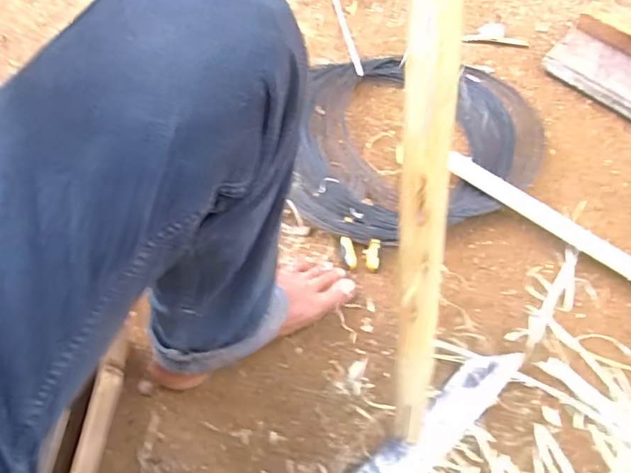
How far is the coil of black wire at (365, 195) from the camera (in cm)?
81.3
